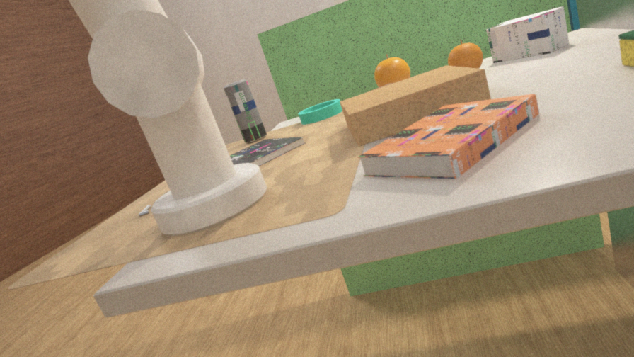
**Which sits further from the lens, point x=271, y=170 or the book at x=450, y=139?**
point x=271, y=170

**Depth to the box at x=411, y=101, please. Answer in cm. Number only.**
58.6

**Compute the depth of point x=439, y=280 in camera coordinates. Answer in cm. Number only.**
132.5

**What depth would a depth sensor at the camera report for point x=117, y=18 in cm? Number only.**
42.2

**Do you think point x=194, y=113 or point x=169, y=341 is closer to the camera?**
point x=194, y=113

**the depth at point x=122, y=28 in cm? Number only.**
42.5

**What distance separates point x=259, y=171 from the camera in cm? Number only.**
52.8

